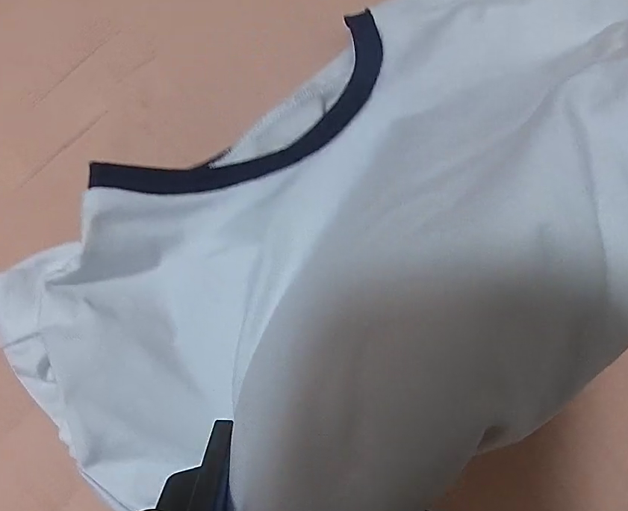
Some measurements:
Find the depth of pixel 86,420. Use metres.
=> It's 0.155 m away.
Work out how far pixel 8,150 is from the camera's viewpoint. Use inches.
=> Its depth is about 9.7 in.
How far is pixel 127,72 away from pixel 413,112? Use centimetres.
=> Around 17.7 cm.
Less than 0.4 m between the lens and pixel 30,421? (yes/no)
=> yes
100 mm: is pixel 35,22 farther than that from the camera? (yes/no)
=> yes
